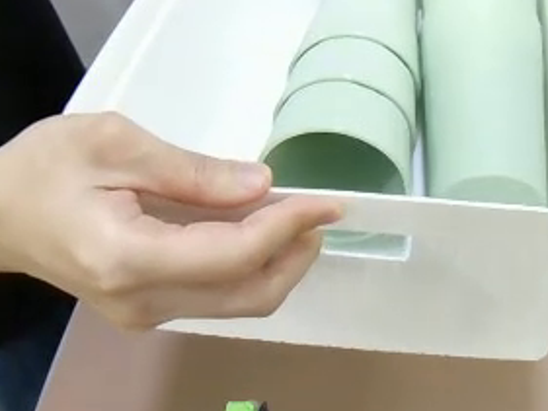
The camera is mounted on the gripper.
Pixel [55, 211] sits 268 millimetres from the camera.
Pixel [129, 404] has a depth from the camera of 545 millimetres.
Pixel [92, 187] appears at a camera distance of 269 millimetres.
